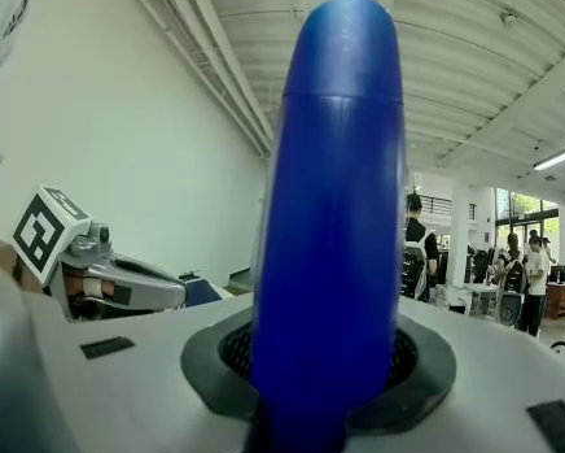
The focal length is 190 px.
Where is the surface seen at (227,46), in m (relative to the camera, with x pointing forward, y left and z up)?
(1.151, 0.505, 1.351)

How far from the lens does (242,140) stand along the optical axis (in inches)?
112.91

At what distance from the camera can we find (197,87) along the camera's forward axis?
1718 millimetres

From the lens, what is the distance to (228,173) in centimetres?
275.1

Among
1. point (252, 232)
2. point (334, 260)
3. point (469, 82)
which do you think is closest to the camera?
point (334, 260)

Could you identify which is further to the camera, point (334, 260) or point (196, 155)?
point (196, 155)

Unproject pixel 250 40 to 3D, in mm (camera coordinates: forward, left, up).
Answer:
(1373, 390, 1693)

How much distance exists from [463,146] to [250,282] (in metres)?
3.952

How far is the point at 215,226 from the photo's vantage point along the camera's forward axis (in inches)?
108.92

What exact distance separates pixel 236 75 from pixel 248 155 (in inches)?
66.51

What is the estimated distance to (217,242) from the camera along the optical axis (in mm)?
2885

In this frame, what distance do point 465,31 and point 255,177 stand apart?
3541 millimetres

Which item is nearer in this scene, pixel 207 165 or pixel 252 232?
pixel 207 165

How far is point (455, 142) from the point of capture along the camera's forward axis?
1944 millimetres

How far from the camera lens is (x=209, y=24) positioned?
2.988 feet

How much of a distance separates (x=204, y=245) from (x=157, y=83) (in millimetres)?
1904

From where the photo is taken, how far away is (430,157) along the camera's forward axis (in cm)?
247.2

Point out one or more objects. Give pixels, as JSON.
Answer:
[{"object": "blue bottle", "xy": [329, 234]}]
